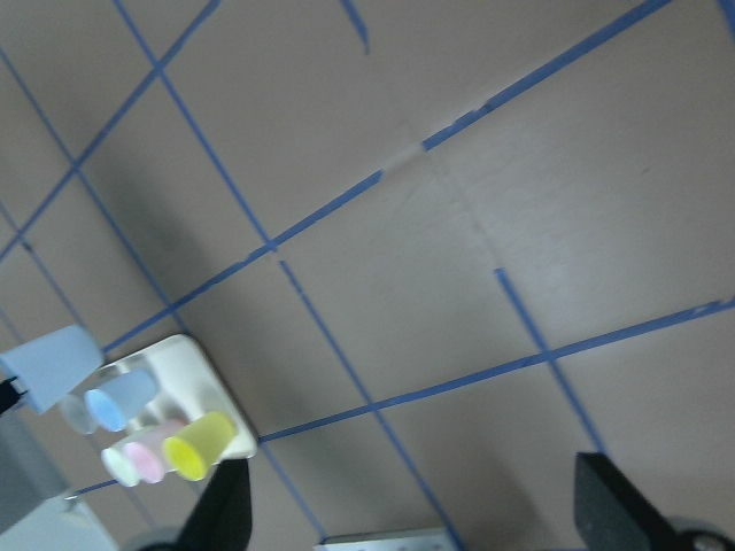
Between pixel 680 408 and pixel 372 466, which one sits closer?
pixel 680 408

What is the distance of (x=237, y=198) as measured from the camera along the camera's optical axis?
64.4cm

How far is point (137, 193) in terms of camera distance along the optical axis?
28.45 inches

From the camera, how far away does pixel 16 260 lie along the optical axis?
941 mm

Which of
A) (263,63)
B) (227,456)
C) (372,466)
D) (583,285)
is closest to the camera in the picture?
(583,285)

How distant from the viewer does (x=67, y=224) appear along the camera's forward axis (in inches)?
32.54

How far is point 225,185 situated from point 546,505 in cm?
53.0

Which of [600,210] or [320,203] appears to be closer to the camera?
[600,210]

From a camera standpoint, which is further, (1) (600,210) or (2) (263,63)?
(2) (263,63)

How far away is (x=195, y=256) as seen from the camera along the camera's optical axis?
0.719 metres

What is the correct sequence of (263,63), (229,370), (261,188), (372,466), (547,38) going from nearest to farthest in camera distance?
(547,38), (263,63), (261,188), (372,466), (229,370)

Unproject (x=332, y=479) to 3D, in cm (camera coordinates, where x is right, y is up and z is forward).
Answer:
(-5.4, -29.4, 77.1)

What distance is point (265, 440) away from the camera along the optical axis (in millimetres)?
810

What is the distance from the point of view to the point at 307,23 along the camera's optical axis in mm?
514

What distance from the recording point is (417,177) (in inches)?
20.66

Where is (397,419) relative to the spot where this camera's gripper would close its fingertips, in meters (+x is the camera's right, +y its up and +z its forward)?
(0.023, -0.121, 0.504)

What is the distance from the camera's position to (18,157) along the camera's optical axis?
816 mm

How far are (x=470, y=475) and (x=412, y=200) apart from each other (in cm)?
34.5

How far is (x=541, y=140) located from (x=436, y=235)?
137mm

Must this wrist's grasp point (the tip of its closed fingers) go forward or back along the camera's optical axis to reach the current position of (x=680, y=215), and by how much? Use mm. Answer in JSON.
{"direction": "forward", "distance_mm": 272}

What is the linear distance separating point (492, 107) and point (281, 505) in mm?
695

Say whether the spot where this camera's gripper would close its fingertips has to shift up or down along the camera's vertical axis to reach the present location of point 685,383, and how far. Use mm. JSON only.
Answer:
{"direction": "down", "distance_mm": 41}

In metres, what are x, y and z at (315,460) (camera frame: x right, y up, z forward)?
(-0.079, -0.268, 0.773)

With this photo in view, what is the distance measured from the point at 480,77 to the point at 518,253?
0.163 meters

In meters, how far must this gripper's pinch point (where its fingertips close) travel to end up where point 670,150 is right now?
0.374

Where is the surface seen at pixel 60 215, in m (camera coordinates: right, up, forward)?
(-0.480, 0.094, 0.826)

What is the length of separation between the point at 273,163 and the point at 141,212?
25.1 cm
